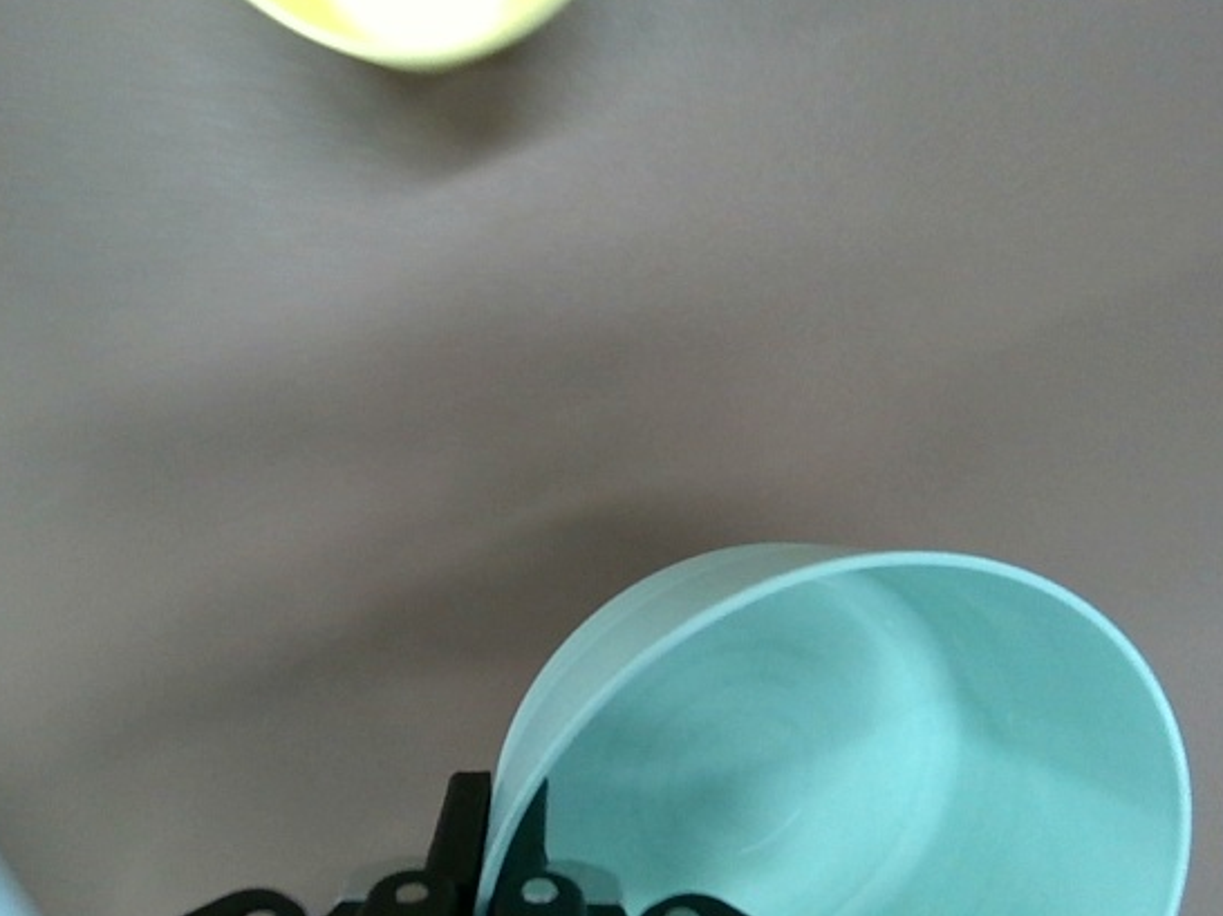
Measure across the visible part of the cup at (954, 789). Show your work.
True size ≈ 11.0 cm
Endpoints: (538, 677), (1188, 853)
Size in the image = sqrt((1188 - 538)^2 + (853 - 677)^2) = 673 px
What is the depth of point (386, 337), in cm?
22.7
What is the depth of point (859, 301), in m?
0.24
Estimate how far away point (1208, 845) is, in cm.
31.7
